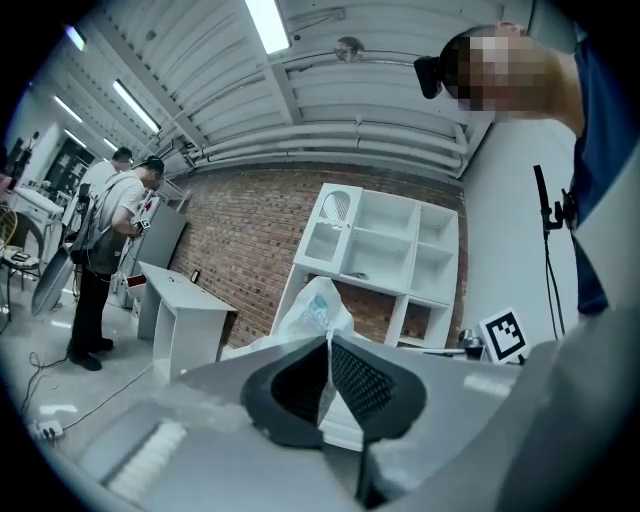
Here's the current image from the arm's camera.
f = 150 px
how much further is pixel (212, 210) than pixel (454, 182) from the cam
A) 351 mm
B) 493 mm
=> B) 493 mm
In this picture, how far from the camera is pixel (195, 315)?
A) 440 mm
B) 1493 mm
C) 2751 mm
D) 810 mm
=> D) 810 mm
In this image, which is closer: pixel (325, 237) or pixel (339, 363)?
A) pixel (339, 363)
B) pixel (325, 237)
=> A) pixel (339, 363)
How far off is pixel (214, 241) from whoever took this picture?
A) 637 mm
B) 415 mm
C) 1499 mm
D) 977 mm
=> C) 1499 mm
Depth estimate for pixel (183, 253), please.
A) 779 mm
B) 389 mm
C) 194 mm
D) 1562 mm
=> D) 1562 mm
How far off is pixel (183, 253) from pixel (325, 237)?
A) 2978 mm
B) 1286 mm
C) 1957 mm
D) 845 mm
=> C) 1957 mm
What distance separates pixel (195, 315) from pixel (214, 241)?
A) 448 mm
B) 978 mm
=> B) 978 mm
